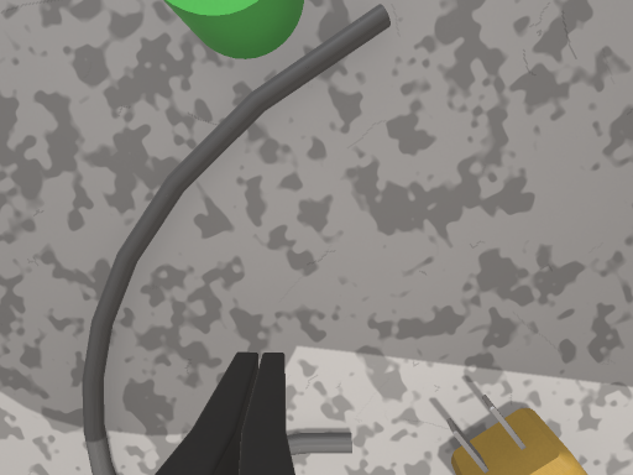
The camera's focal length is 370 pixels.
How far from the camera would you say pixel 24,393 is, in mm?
125 mm
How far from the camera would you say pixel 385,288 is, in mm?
115 mm
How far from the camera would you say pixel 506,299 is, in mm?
115 mm
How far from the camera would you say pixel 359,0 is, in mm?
101 mm
